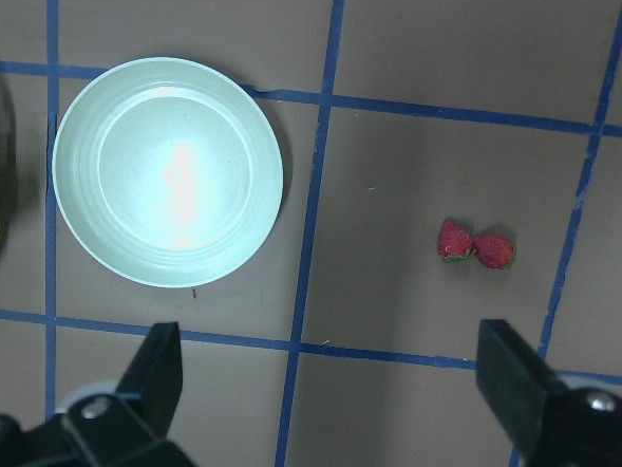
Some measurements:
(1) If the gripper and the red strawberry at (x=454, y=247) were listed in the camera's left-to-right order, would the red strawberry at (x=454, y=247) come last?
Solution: yes
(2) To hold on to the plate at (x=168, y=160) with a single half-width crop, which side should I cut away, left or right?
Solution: right
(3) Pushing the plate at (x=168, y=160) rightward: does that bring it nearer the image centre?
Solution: yes
